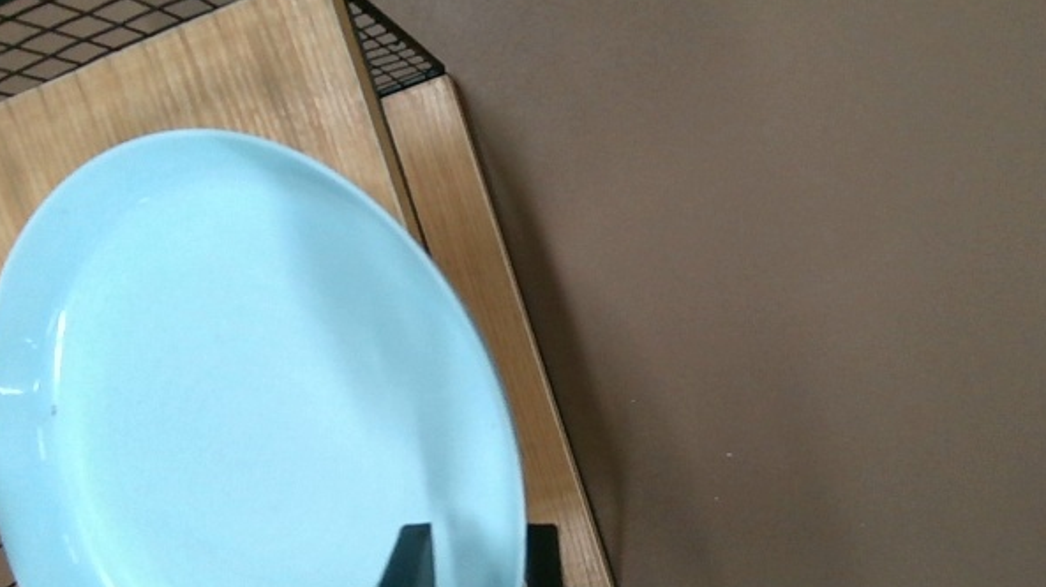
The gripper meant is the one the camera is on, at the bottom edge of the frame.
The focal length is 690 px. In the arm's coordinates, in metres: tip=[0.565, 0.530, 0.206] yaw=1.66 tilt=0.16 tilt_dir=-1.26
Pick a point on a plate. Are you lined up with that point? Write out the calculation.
Plate: pixel (219, 436)
Where the gripper would land: (477, 559)
Offset right in the image ~ -0.084 m
Offset up in the image ~ 0.018 m
Image right, in the arm's axes = (cos(yaw), sin(yaw)) = (cos(1.66), sin(1.66)) = (-0.089, 0.996)
Image up, in the arm's axes = (-sin(yaw), cos(yaw)) = (-0.996, -0.089)
Move = offset right * image right + offset up * image up = -0.084 * (-0.089, 0.996) + 0.018 * (-0.996, -0.089) = (-0.010, -0.085) m
Target = tip + move = (0.565, 0.530) + (-0.010, -0.085) = (0.555, 0.445) m
Length of the move = sqrt((-0.010)**2 + (-0.085)**2) = 0.086 m
Lined up (within 0.02 m)? 0.086 >= 0.02, so no
